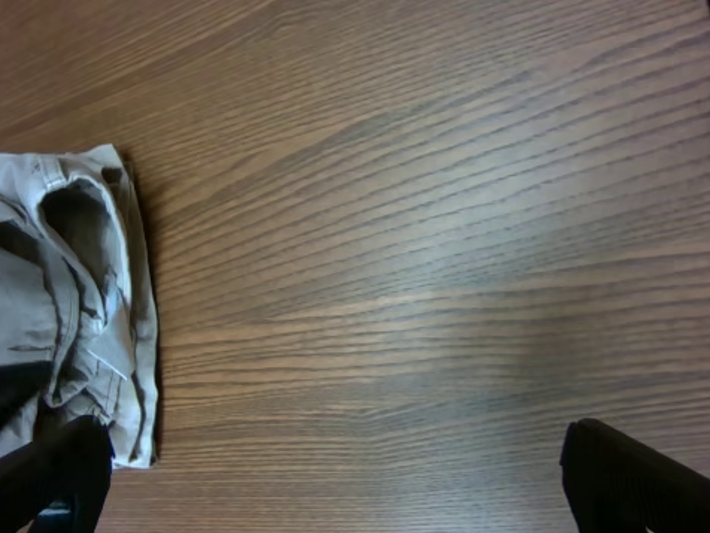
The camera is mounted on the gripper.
The cloth @ (20,223): still ahead of the fingertips after they advance 0.1 m in the direction they face? Reply YES or NO.
=> YES
Which way should I jog the tool to line it up with the cloth @ (20,223), left or right?
=> left
